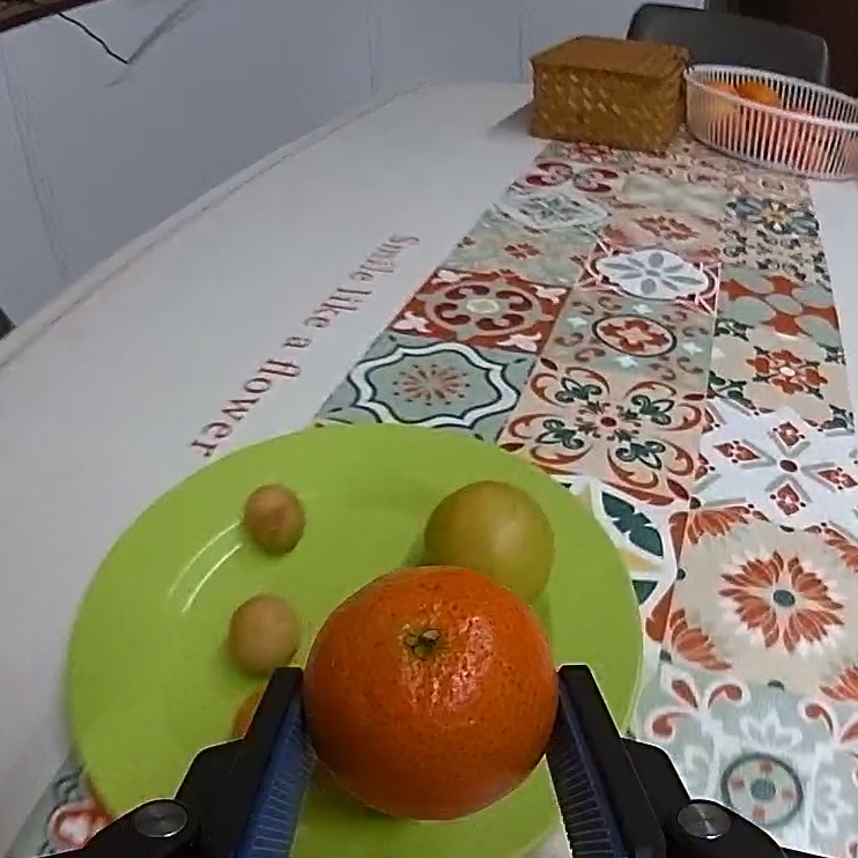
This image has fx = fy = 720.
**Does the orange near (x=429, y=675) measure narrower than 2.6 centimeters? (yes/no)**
No.

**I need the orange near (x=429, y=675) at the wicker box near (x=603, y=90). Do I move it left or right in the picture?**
right

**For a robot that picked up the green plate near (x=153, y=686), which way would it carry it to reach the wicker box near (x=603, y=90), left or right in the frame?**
right

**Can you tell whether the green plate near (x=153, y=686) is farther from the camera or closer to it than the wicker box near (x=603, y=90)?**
closer

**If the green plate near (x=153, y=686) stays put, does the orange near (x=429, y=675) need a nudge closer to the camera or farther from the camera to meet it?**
farther

